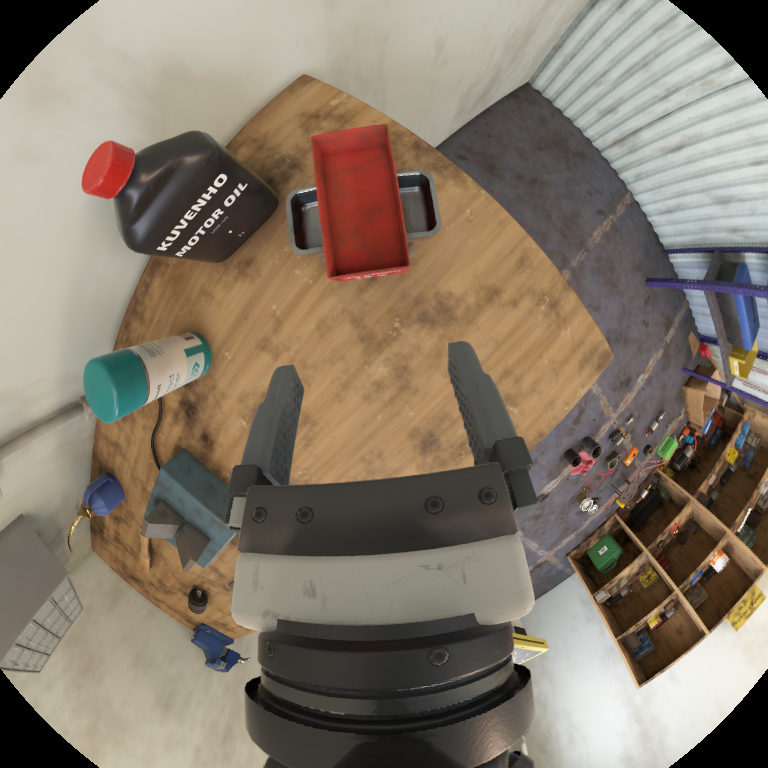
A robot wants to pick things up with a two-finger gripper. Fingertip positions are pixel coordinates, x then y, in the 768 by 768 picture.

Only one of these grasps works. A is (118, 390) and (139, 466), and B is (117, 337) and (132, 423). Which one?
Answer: B

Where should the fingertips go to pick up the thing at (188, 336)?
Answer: [[109, 342], [134, 422]]

